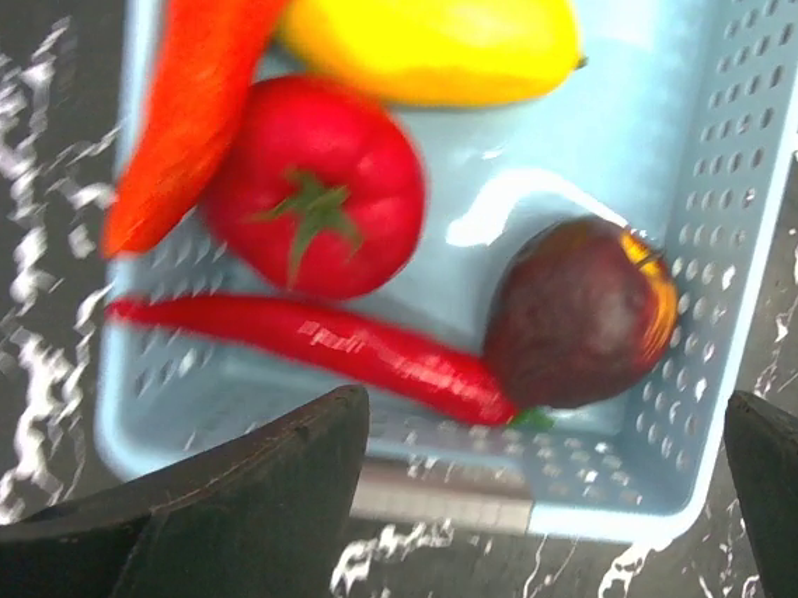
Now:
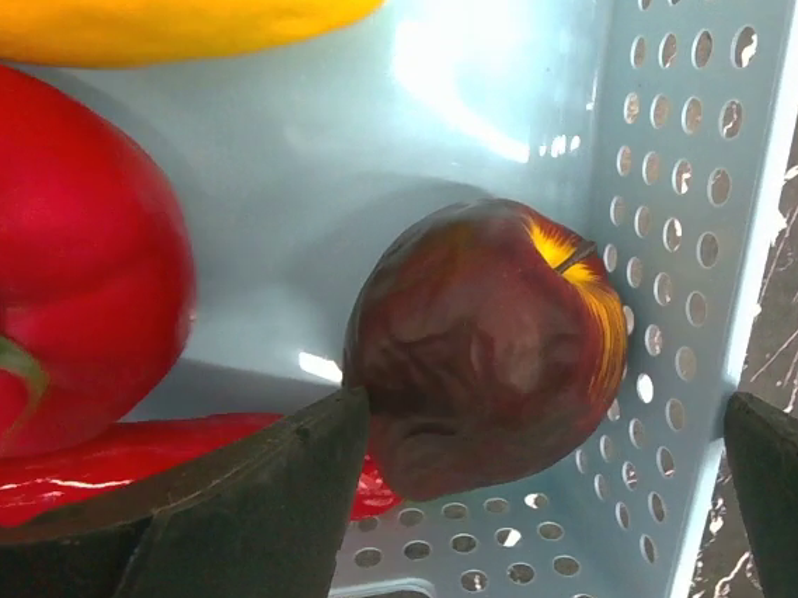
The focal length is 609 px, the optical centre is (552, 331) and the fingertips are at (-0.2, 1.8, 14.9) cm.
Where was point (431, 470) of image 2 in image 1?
[537, 378]
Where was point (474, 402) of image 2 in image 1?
[573, 332]
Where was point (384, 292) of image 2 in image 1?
[525, 259]
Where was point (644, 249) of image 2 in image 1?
[699, 253]
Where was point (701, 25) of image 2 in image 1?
[744, 111]
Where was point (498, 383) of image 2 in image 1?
[589, 323]
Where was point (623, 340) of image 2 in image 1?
[673, 312]
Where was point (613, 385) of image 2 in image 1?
[662, 340]
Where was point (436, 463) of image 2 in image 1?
[541, 372]
